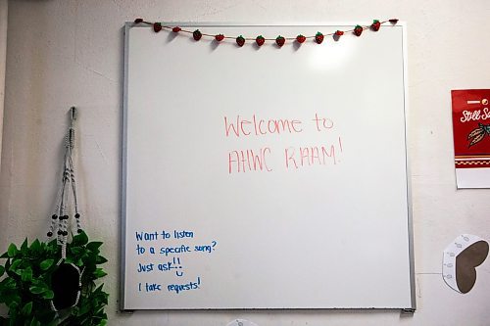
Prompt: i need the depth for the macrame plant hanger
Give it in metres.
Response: 2.06 m

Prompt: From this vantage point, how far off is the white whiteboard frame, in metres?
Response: 2.19 m

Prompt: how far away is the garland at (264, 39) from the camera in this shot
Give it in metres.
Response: 2.18 m

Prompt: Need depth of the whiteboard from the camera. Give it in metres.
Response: 2.14 m

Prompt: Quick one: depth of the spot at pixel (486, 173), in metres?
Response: 2.16 m

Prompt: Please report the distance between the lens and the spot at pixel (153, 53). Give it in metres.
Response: 2.18 m

